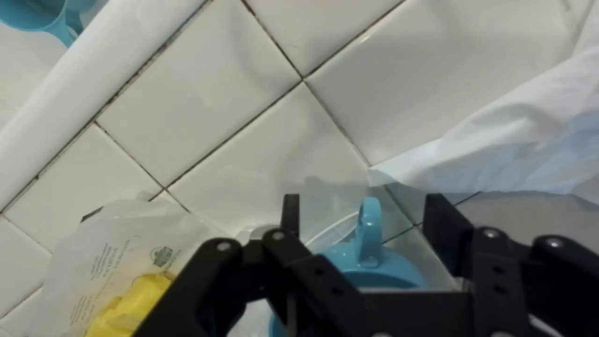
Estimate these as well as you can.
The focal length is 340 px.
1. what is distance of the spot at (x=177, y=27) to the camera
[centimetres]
That's 17.2 cm.
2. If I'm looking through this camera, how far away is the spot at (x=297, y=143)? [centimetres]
19.2 cm from the camera.
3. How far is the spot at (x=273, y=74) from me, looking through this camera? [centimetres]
Around 17.7 cm.
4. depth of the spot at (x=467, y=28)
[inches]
Somewhere near 6.2 in.
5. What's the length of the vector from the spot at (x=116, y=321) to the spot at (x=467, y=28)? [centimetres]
Roughly 26.7 cm in a straight line.
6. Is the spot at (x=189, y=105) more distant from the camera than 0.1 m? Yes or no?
yes
